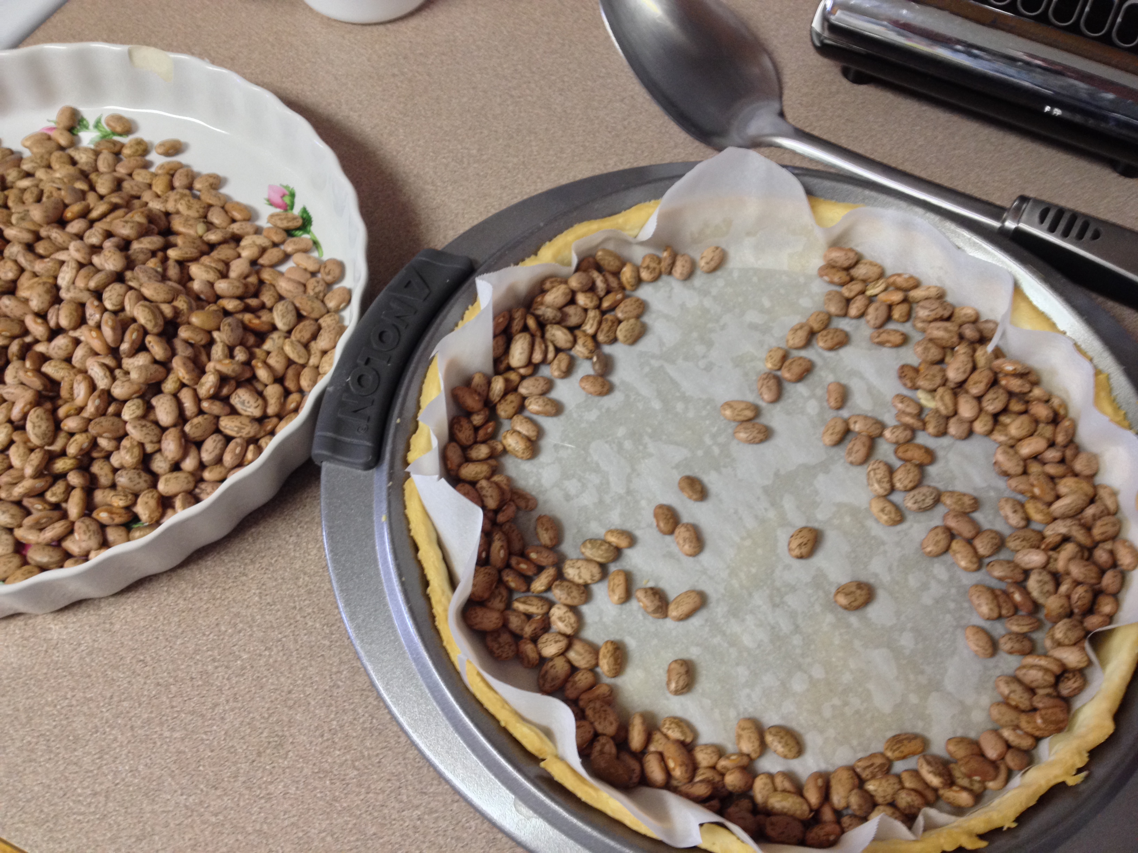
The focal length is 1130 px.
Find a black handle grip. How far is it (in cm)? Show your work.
Position in the image: (382, 358)
Endpoints: (321, 463), (439, 251)
Size in pixels = √((439 - 321)² + (463 - 251)²) = 243 px
Physical size ≈ 8.2 cm
Depth = focal length · physical size / size in pixels = 1130 · 8.2 / 243 = 38.1 cm
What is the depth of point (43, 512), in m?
0.371
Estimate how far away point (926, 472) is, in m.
0.383
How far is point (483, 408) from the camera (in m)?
0.384
